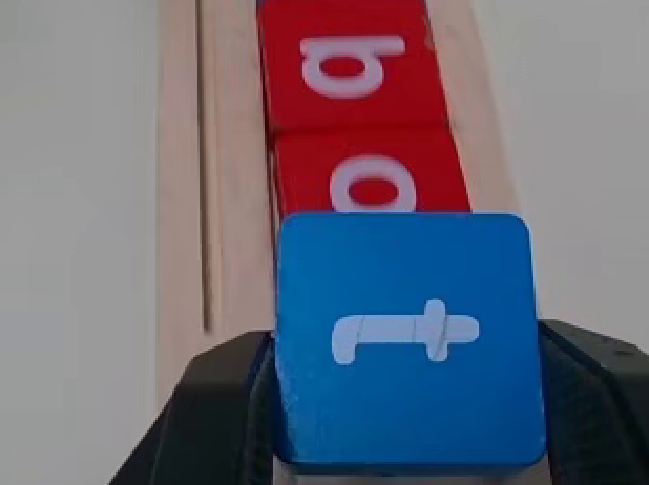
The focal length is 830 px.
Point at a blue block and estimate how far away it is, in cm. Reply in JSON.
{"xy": [408, 362], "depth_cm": 9.6}
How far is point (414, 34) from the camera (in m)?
0.157
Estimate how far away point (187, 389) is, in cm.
8.0
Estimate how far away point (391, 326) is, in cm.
9.8
